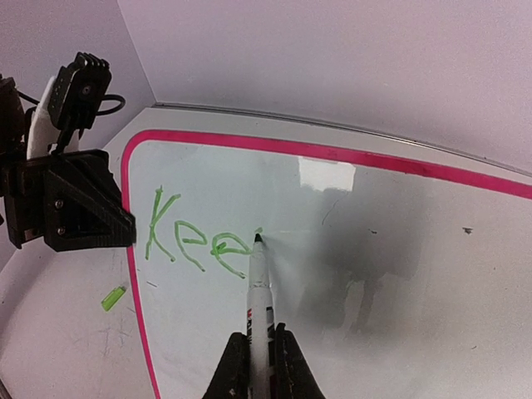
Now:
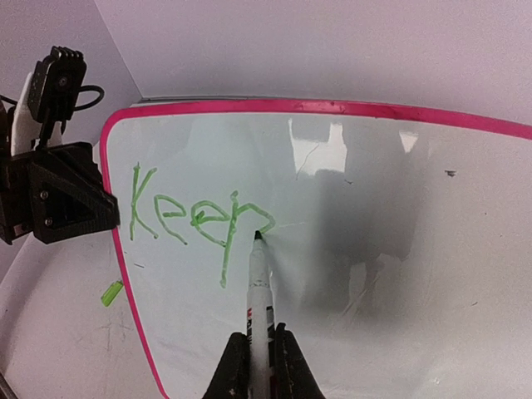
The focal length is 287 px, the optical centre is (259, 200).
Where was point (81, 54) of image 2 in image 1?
[107, 63]
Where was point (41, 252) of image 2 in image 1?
[44, 249]
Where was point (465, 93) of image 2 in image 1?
[477, 127]
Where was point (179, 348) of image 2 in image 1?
[183, 365]
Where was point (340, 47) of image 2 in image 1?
[359, 72]
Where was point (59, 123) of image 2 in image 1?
[78, 130]
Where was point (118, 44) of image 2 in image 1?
[137, 46]
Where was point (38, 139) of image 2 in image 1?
[55, 144]
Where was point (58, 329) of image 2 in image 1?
[55, 328]
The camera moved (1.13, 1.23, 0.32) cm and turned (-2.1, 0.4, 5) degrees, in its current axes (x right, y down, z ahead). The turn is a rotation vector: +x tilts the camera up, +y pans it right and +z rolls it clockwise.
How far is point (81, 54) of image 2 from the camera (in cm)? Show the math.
Same point in image 1: (107, 63)
Lens distortion: too large to triangulate
Depth ≈ 16.0 cm
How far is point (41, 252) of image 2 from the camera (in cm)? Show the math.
Same point in image 1: (44, 249)
Lens distortion: too large to triangulate
Depth ≈ 45.2 cm
